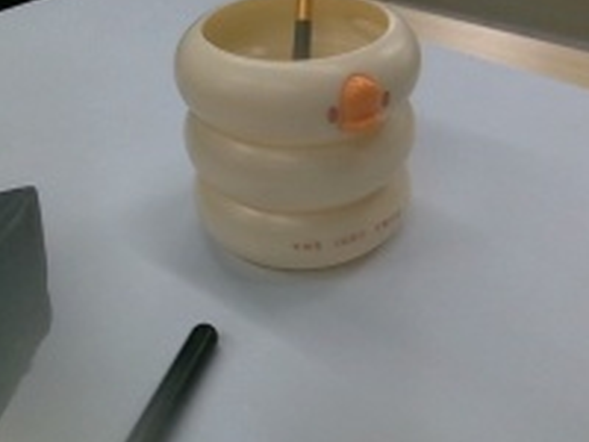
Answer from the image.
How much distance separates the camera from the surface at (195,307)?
10.7 in

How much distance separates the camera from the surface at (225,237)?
11.2 in

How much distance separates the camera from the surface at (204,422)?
9.0 in

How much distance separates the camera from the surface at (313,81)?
8.9 in

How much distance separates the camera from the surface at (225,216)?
11.0 in

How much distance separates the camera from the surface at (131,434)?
8.6 in

